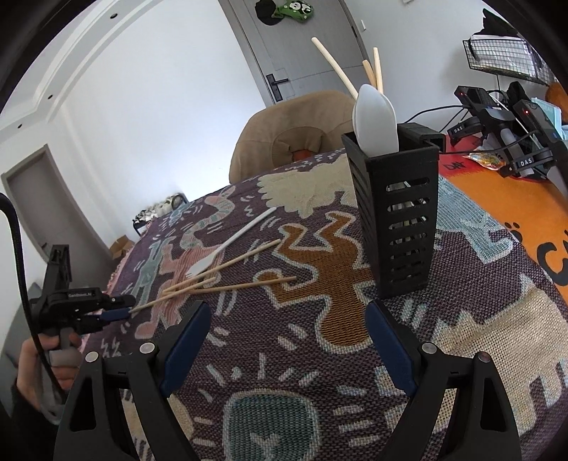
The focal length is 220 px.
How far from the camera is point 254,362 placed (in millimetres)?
163

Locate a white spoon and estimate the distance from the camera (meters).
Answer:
(375, 119), 0.094 meters

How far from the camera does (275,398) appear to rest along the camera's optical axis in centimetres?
13.3

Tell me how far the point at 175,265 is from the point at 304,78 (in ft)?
5.207

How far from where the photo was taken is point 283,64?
3.901 feet

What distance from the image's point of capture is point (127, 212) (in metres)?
1.953

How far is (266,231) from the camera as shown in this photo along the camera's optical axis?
0.313m

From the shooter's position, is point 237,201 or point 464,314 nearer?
point 464,314

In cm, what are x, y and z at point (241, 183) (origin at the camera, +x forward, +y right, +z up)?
(52.8, -11.5, 15.2)

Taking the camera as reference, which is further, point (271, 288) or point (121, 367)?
point (271, 288)

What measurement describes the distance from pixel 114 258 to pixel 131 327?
2.630 metres

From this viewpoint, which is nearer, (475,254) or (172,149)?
(475,254)

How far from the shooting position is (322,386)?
0.427 feet

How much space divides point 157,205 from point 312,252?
2.027 m

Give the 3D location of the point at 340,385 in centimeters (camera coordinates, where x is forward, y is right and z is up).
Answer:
(12.7, 3.7, -9.9)

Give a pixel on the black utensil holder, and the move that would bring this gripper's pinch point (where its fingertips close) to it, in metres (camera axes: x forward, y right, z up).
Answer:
(399, 220), offset (-0.008, 0.068, 0.051)

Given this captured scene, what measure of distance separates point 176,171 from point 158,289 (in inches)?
70.06

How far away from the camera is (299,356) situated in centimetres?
15.6

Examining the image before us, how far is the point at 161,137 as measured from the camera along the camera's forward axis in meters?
1.494
